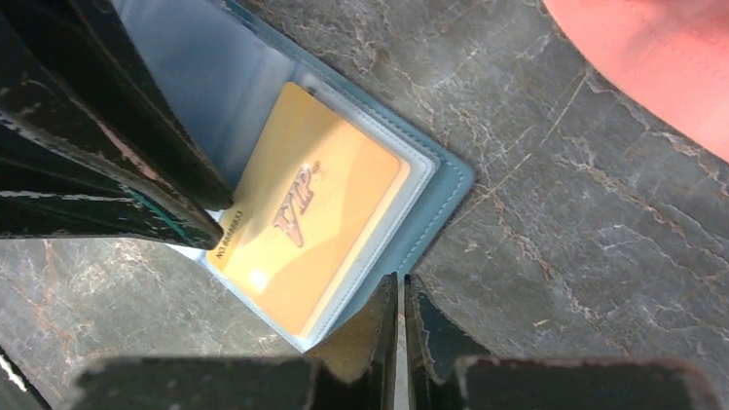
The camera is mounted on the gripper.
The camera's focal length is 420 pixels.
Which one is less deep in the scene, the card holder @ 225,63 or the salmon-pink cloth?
the salmon-pink cloth

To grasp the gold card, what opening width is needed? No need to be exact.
approx. 6 centimetres

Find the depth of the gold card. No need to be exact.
approx. 16 centimetres

